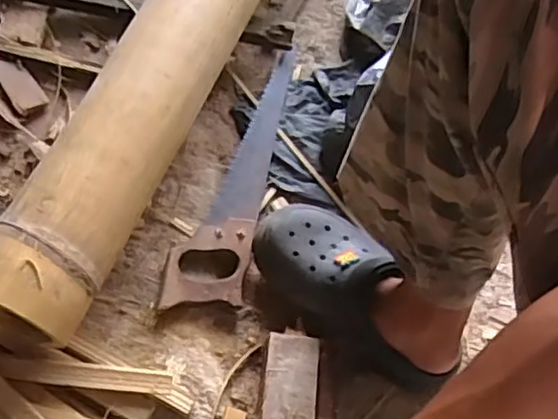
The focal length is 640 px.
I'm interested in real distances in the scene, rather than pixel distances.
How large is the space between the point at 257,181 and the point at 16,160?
0.972 ft

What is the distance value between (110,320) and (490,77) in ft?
1.535

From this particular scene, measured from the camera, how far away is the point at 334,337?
736mm

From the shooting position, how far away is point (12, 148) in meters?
0.759

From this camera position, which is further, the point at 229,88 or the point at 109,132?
the point at 229,88

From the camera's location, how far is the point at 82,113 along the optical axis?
2.117 feet

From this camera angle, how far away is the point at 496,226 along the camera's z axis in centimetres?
52.3

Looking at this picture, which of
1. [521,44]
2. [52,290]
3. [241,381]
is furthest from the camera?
[241,381]

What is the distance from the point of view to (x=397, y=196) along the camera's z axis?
60.1cm

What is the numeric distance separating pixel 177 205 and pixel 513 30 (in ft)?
1.543

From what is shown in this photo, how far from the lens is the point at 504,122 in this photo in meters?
0.417

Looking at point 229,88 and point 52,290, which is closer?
point 52,290

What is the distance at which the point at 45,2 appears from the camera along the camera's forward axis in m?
0.840

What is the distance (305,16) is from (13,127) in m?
0.449

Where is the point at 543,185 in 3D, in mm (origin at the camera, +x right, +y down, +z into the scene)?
(161, -14, 402)

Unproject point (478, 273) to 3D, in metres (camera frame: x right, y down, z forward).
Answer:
(0.181, 0.060, 0.589)

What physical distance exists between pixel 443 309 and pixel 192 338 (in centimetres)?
27.2

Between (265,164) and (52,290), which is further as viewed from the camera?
(265,164)

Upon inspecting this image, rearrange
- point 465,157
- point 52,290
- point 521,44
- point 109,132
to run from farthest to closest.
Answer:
1. point 109,132
2. point 52,290
3. point 465,157
4. point 521,44

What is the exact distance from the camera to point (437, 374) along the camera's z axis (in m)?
0.700

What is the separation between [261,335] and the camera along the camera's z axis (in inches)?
28.94

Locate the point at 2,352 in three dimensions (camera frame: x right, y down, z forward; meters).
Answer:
(-0.287, 0.149, 0.637)

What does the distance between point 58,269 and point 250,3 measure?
39.7 cm
